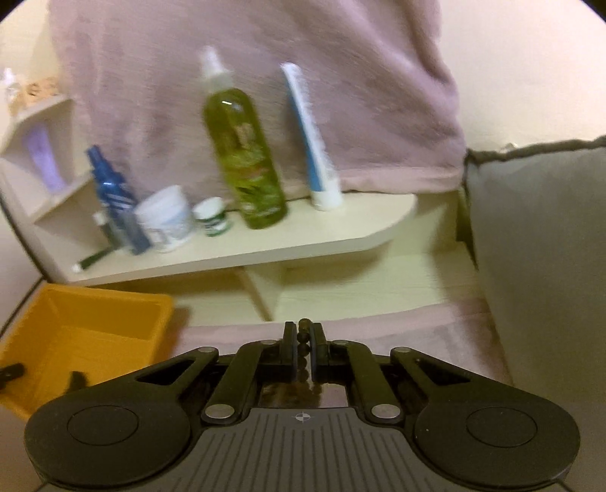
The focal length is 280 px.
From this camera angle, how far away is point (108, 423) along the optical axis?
0.144 ft

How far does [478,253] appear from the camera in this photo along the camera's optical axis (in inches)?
9.05

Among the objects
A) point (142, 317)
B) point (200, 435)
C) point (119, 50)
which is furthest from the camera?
point (142, 317)

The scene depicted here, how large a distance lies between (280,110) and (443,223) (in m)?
0.22

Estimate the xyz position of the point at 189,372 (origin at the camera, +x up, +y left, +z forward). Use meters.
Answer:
(-0.031, 0.031, 0.071)

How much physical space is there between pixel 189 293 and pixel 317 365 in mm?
353

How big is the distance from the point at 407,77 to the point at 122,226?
347 mm

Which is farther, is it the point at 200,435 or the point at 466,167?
the point at 466,167

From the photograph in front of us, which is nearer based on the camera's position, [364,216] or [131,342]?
[364,216]

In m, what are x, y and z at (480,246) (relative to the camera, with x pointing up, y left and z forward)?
(0.014, -0.163, 0.221)

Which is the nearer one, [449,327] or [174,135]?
[449,327]

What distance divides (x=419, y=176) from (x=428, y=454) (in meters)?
0.25

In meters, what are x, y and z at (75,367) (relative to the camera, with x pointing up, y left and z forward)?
(-0.149, 0.319, 0.284)

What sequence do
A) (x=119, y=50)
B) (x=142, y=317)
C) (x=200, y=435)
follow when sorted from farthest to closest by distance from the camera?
1. (x=142, y=317)
2. (x=119, y=50)
3. (x=200, y=435)

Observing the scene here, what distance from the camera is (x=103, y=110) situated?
24.6cm

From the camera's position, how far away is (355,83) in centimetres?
20.9

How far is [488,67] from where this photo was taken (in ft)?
0.65

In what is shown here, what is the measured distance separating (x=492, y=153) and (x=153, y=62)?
34.2 centimetres

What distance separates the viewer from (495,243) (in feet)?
0.63

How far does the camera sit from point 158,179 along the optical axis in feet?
0.98

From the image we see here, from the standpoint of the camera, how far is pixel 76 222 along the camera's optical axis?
36.6 cm

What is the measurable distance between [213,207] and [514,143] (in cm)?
35.0

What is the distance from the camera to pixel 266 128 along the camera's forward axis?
0.818 feet
